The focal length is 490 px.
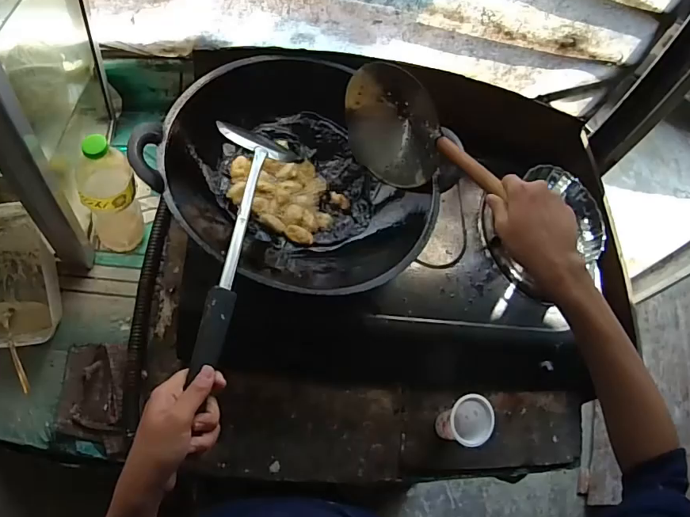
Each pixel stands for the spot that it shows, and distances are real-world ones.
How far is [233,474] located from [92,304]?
32.8cm

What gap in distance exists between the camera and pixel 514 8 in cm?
61.8

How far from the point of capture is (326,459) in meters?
0.65

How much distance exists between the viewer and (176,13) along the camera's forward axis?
62.0 cm

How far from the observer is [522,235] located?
1.350 feet

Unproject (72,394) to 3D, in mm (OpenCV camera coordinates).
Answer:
(-366, 191, 575)

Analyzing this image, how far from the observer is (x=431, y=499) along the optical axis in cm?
141.5

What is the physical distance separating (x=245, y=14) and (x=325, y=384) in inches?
21.73

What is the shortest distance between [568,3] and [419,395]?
636mm

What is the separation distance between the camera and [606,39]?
2.178ft

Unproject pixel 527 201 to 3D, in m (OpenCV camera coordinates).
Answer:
(0.168, -0.051, 0.419)

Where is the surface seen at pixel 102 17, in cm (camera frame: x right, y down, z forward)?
(-32.9, -36.2, 58.5)

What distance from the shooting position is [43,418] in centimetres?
56.4

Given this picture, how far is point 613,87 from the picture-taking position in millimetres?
778

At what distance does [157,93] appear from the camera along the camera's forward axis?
0.80m
